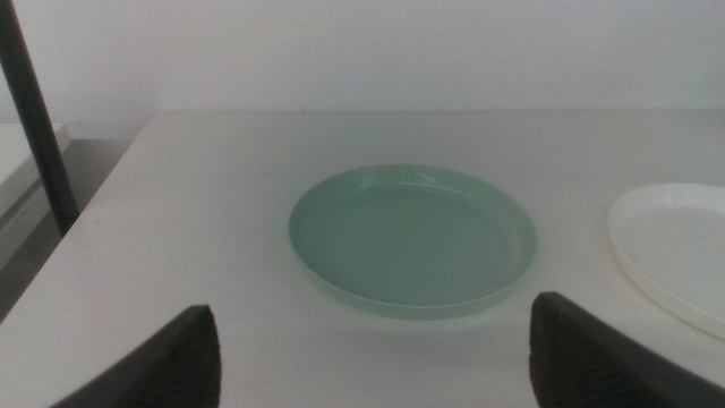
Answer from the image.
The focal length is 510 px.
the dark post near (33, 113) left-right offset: left by 24.0 centimeters
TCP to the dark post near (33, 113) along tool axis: 27.0 centimeters
